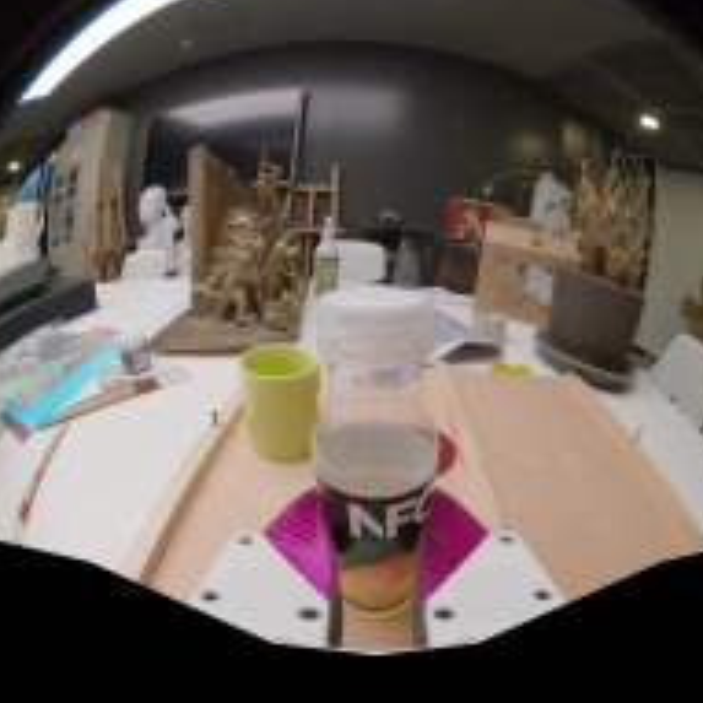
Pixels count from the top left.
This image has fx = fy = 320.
Measured from the camera, the wooden table at column 572, row 469 is 29.2 cm away.
From the lens, the wooden model at column 248, row 248 is about 55.1 cm away.
Seen from the camera, the yellow-green cup at column 285, row 399 lies at a depth of 27.7 cm.
Out of the surface at column 531, row 524 and the surface at column 487, row 211, closest to the camera is the surface at column 531, row 524.
The surface at column 439, row 417 has a depth from the camera of 39.3 cm.
The camera's distance to the surface at column 347, row 115 comes out to 203.9 cm.
Measured from the camera, the farther of the surface at column 443, row 226 and the surface at column 259, row 495 is the surface at column 443, row 226.
